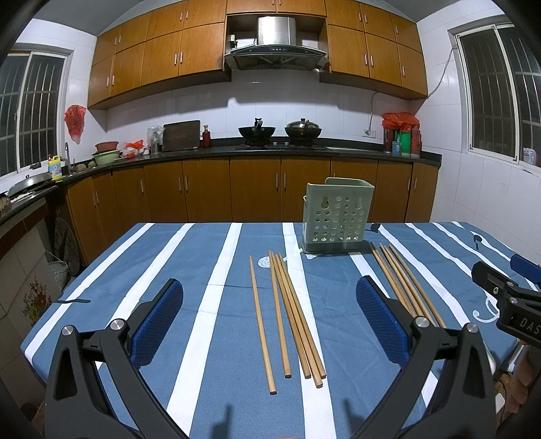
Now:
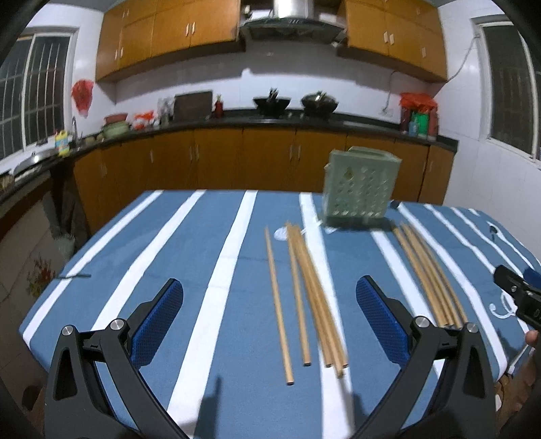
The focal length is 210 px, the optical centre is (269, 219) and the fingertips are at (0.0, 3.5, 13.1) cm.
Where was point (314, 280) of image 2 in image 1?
[295, 303]
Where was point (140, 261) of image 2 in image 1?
[135, 288]
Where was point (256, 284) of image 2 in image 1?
[241, 309]
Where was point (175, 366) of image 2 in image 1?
[170, 381]
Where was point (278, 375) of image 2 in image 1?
[262, 386]
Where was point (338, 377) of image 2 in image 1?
[317, 386]
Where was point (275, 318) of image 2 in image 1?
[259, 338]
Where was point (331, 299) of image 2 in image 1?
[309, 319]
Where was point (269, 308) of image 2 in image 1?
[253, 329]
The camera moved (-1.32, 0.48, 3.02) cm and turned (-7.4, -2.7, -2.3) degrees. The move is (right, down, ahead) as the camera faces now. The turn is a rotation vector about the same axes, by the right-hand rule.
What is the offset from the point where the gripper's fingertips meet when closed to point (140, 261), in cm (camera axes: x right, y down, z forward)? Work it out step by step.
In image 1: (135, 288)
Lens distortion: too large to triangulate
Estimated depth ≈ 27.1 cm
Right of the camera ≈ -19.9 cm
Down from the camera ≈ 6.4 cm
Offset = (right, down, depth) − fingertips = (-19.9, 6.4, 27.1) − (0.0, 3.5, 13.1) = (-19.9, 2.9, 14.0) cm
Is that point where the fingertips would close? no
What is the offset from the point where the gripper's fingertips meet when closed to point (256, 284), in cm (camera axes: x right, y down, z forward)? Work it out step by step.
In image 1: (241, 309)
Lens distortion: small
With the camera's turn undone = (241, 309) rotated by (7.4, 2.7, 2.3) degrees = (249, 277)
Disparity in x = 249 − 256 = -7 px, too small to triangulate
Estimated depth ≈ 25.0 cm
Right of the camera ≈ -1.7 cm
Down from the camera ≈ 8.1 cm
Offset = (right, down, depth) − fingertips = (-1.7, 8.1, 25.0) − (0.0, 3.5, 13.1) = (-1.7, 4.6, 11.9) cm
Is that point where the fingertips would close? no
